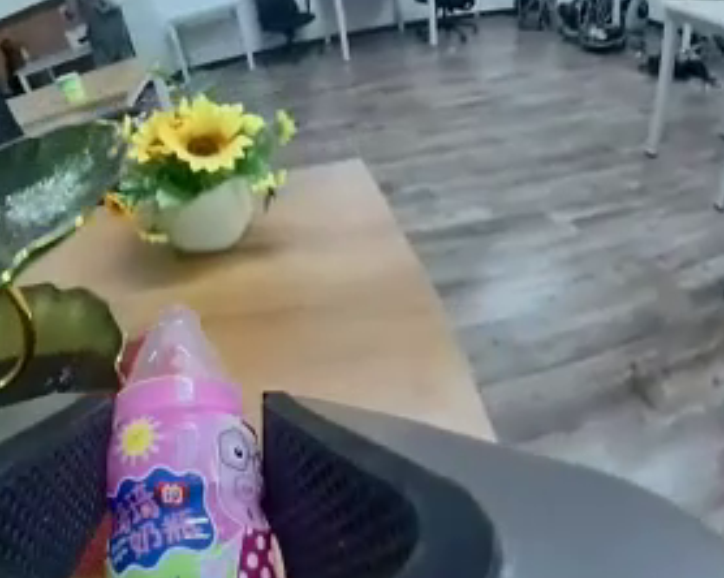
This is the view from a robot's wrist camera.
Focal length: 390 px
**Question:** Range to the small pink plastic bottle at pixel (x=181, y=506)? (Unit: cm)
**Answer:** Its depth is about 8.8 centimetres.

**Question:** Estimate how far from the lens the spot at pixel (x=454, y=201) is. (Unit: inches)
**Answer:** I'd estimate 73.4 inches.

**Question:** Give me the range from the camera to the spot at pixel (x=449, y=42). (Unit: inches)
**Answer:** That's 147.9 inches.

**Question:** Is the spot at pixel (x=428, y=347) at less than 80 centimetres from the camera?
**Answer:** Yep.

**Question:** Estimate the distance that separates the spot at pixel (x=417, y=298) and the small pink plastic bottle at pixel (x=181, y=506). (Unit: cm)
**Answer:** Close to 33.0 centimetres.

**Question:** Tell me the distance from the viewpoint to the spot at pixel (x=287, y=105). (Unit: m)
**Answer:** Roughly 2.847 metres.

